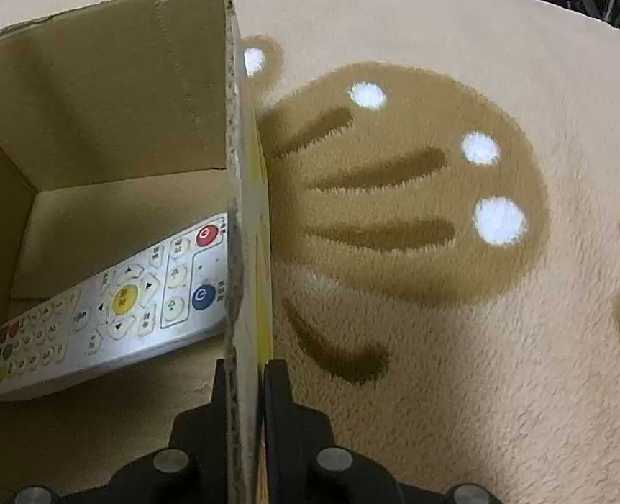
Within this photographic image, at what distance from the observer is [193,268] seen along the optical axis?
0.130 metres

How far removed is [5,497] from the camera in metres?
0.144

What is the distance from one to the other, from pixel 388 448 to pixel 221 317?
0.093m

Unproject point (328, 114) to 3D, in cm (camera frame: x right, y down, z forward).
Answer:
(1.2, -7.8, 24.5)

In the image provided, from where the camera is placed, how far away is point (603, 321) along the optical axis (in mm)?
178

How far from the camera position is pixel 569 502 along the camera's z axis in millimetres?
142

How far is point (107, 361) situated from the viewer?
0.127 m

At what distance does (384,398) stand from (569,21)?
0.374 meters

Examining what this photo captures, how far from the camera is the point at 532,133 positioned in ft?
0.772

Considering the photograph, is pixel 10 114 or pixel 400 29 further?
pixel 400 29

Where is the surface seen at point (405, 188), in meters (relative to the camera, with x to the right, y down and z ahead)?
(0.048, -0.032, 0.218)

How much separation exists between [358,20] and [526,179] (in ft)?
0.562

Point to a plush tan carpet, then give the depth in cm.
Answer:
(502, 356), 17.5 cm

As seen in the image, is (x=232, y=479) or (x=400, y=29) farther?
(x=400, y=29)

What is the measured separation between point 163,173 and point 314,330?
115 millimetres

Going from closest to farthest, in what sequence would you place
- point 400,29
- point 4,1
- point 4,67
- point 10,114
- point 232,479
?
point 232,479 < point 4,67 < point 10,114 < point 400,29 < point 4,1

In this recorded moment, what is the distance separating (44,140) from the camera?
18.9 cm

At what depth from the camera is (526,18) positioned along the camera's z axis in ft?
1.021

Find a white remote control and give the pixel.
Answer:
[114, 307]
